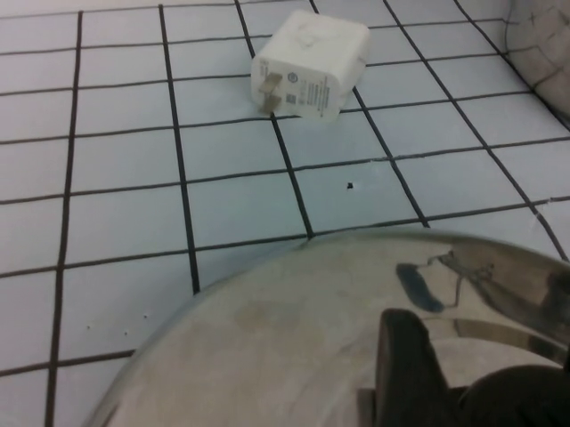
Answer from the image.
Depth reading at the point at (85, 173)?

The point at (85, 173) is at a depth of 24.4 cm.

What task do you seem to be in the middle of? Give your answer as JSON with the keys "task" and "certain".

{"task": "handling or reaching for the round metal object", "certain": false}

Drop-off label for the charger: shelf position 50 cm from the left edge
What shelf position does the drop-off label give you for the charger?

50 cm from the left edge

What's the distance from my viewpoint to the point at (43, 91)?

The point at (43, 91) is at a depth of 29.0 cm.

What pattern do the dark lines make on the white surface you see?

a grid of squares

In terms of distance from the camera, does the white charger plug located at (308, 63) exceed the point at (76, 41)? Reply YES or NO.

NO.

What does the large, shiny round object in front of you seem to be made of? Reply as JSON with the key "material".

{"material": "metal"}

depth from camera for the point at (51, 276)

The depth of the point at (51, 276) is 20.2 cm.

